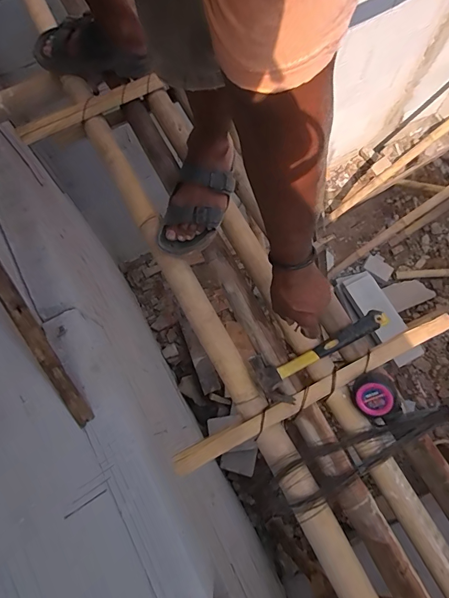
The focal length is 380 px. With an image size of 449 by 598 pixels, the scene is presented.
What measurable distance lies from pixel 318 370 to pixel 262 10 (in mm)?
606

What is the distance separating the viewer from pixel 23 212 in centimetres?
88.5

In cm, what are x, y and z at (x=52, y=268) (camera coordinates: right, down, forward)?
(-38.9, -7.0, 85.6)

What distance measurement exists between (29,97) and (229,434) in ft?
2.955

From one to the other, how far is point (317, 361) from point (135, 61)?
0.746 metres

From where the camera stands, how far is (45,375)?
0.673 metres

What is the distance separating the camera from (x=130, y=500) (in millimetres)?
747

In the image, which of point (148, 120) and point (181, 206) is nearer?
point (181, 206)

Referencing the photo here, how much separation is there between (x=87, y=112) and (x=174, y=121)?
0.664 feet

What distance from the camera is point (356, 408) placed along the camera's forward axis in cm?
69.0

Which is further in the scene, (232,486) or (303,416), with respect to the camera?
(232,486)

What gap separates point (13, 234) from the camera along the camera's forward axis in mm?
882

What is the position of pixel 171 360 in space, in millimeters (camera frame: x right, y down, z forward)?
(-385, 449, 2780)

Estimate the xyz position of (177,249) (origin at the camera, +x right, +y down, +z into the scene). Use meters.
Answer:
(-0.093, -0.098, 0.750)

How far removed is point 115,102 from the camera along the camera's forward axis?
860 mm

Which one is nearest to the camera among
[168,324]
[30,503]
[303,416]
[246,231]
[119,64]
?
[30,503]

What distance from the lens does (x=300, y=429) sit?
2.239ft

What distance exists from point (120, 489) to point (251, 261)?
0.508m

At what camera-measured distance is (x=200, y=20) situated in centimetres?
35.0

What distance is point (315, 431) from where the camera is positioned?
0.674 metres

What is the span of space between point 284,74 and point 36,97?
911 mm

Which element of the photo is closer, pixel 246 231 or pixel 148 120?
pixel 246 231

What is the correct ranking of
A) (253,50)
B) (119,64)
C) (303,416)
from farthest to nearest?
(119,64), (303,416), (253,50)
